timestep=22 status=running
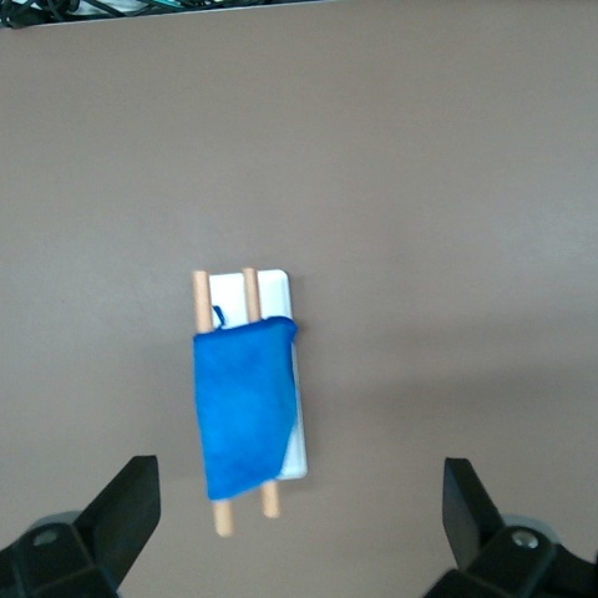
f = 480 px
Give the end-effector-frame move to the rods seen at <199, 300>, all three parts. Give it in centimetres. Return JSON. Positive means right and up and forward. {"right_cm": -10.7, "up_cm": 4.2, "forward_cm": 27.0}
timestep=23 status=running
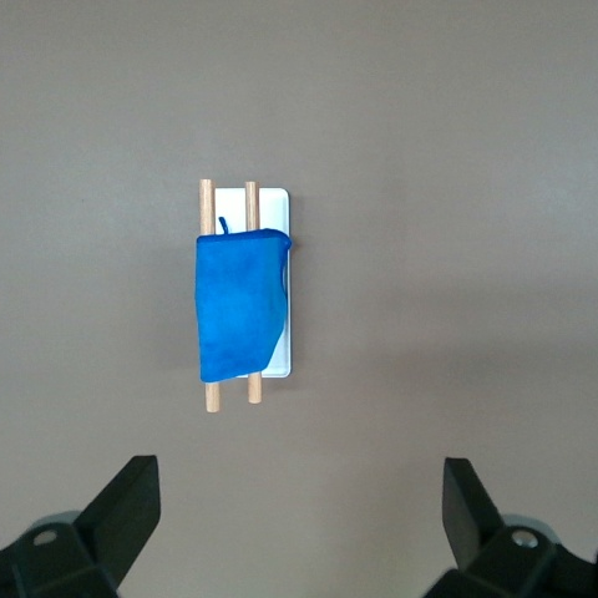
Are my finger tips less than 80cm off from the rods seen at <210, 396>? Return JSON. {"value": true}
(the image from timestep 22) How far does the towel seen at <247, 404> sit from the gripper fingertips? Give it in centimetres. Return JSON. {"value_cm": 29.0}
